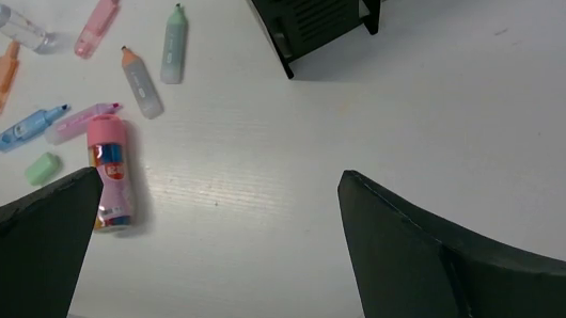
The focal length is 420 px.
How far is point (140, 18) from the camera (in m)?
0.537
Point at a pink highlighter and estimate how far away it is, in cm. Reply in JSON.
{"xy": [107, 10], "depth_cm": 54.4}
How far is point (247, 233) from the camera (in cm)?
43.0
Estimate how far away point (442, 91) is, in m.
0.412
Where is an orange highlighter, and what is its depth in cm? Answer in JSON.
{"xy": [6, 66], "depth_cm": 56.5}
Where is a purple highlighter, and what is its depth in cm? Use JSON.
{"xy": [71, 127], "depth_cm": 51.0}
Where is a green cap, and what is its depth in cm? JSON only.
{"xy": [47, 165], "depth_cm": 50.0}
